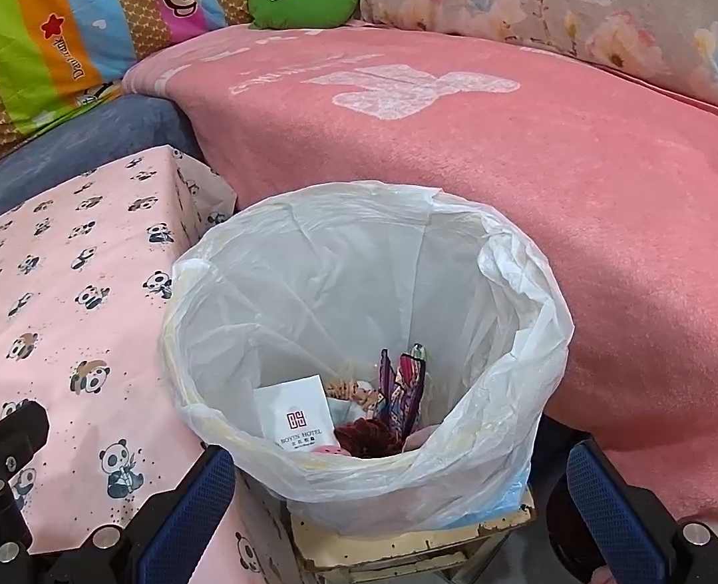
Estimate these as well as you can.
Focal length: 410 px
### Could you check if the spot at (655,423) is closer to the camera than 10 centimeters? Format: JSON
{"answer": false}

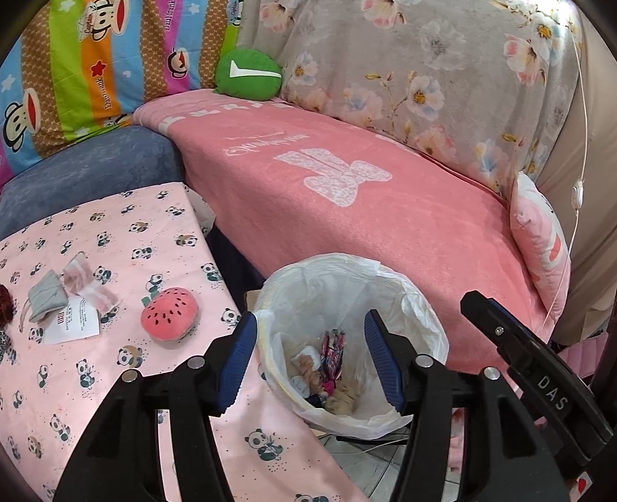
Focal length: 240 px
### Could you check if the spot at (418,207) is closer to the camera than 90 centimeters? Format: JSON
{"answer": true}

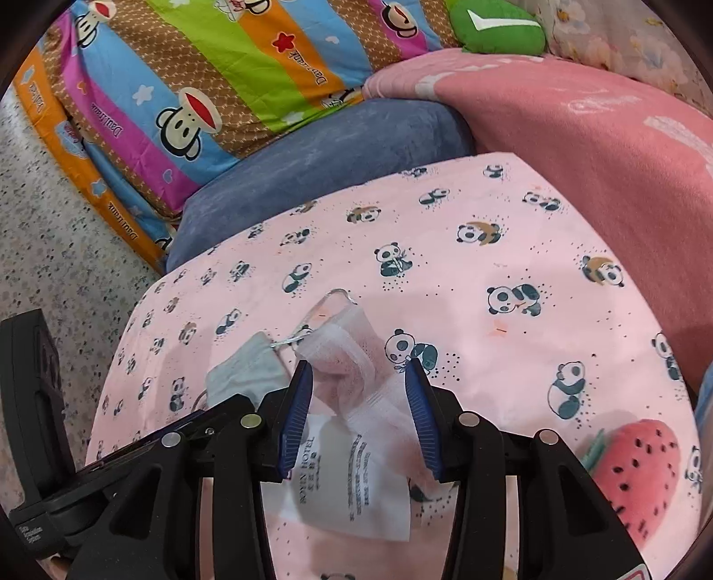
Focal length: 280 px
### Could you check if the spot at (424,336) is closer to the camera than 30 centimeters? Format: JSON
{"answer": true}

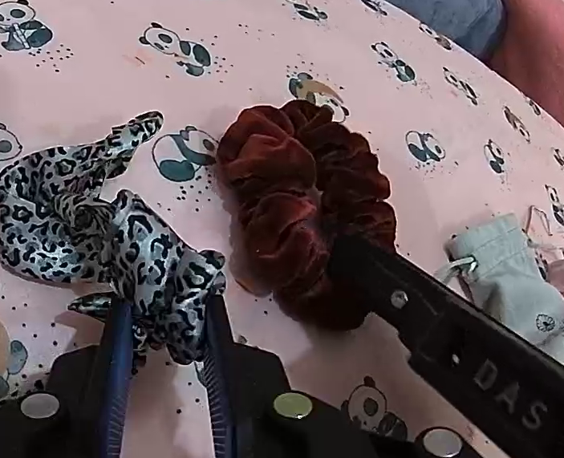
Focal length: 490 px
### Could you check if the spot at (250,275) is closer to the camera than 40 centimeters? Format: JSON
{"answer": true}

